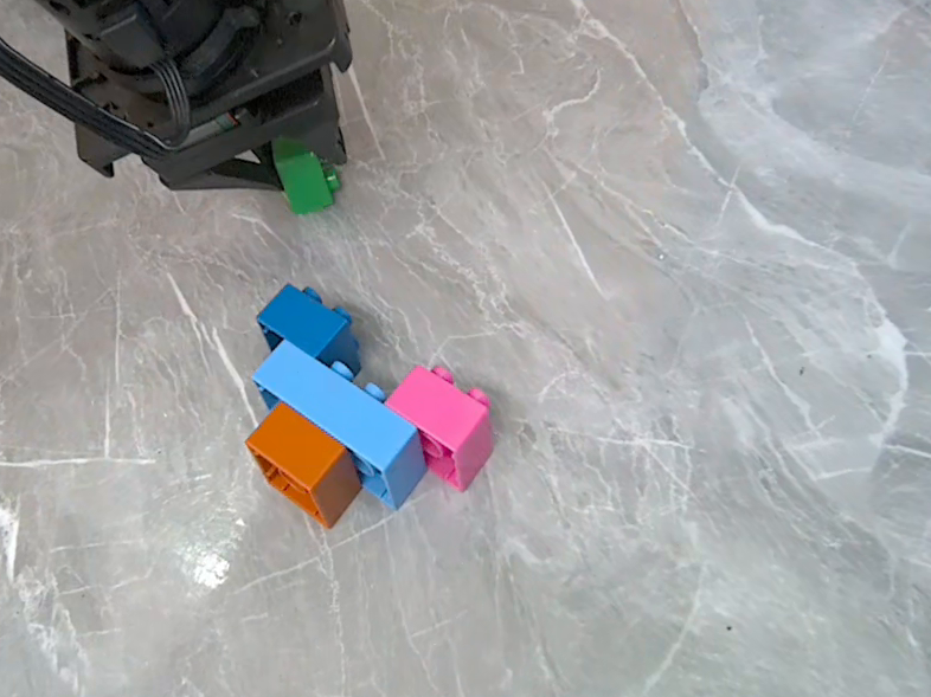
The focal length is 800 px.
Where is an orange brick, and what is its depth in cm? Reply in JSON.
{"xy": [307, 468], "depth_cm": 26.9}
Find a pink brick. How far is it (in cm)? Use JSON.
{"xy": [449, 414], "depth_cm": 27.3}
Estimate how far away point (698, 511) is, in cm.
27.7
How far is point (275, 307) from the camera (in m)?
0.308
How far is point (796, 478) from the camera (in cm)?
27.9
